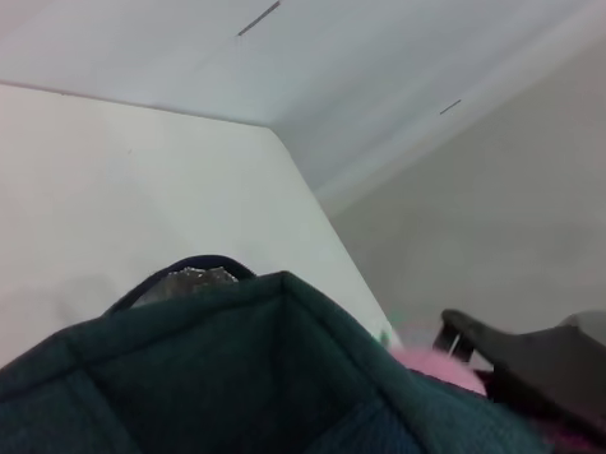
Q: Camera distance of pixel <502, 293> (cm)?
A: 147.9 cm
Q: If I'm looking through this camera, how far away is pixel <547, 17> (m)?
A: 1.036 m
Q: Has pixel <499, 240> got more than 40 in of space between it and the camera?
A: yes
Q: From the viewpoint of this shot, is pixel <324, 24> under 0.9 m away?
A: yes
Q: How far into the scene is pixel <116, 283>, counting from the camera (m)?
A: 0.492 m
